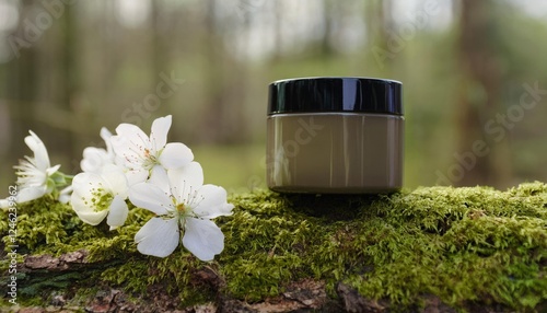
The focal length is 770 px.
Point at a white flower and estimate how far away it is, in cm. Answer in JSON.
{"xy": [181, 212], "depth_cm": 36.1}
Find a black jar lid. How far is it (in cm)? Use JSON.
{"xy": [335, 95], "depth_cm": 37.3}
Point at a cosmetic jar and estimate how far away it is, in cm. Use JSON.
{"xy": [335, 136], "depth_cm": 37.4}
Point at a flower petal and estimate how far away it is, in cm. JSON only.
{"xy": [158, 236], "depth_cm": 35.4}
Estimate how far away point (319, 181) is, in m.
0.376
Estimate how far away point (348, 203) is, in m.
0.397
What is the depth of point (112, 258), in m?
0.362
